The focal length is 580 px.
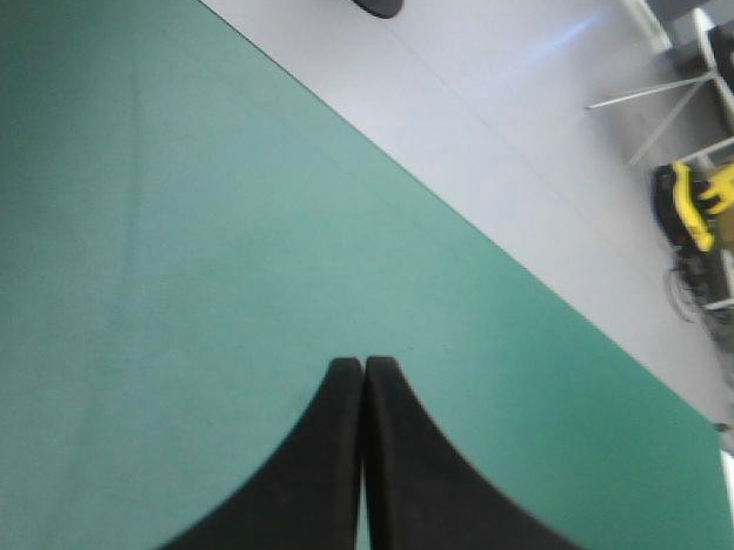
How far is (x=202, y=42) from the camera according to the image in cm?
39.3

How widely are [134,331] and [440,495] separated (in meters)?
0.283

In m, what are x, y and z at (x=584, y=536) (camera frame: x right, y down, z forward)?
(0.205, 0.247, 0.569)

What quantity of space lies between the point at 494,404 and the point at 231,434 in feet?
0.866

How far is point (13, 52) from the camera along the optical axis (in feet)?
0.992

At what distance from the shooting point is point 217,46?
0.400m

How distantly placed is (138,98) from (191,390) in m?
0.178

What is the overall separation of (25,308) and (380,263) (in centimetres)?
25.7

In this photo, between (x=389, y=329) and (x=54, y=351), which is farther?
(x=389, y=329)

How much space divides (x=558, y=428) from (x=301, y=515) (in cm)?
57.3

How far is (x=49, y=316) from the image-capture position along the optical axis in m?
0.291

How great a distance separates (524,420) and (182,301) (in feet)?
1.148

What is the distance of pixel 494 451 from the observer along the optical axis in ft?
1.666

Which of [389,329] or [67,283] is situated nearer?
[67,283]

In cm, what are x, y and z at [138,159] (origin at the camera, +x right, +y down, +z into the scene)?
(-13.5, -6.9, 34.1)

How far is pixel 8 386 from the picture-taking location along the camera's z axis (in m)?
0.272

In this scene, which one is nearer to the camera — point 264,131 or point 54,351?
point 54,351

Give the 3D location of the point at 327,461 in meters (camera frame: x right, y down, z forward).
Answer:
(-0.005, 0.025, 0.080)

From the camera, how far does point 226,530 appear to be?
0.209ft

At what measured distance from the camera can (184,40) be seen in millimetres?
382

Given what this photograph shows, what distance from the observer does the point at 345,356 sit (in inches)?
16.36
